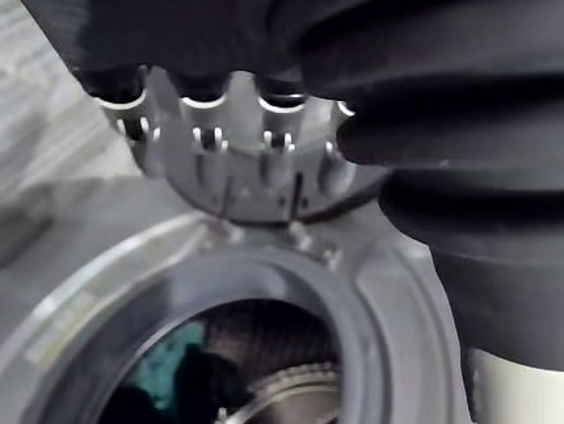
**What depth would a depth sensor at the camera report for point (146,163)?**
about 16.5 centimeters

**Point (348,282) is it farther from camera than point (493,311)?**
yep

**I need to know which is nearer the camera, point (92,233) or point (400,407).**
point (400,407)

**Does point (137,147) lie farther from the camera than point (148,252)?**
nope

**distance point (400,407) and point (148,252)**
about 33.8 centimeters

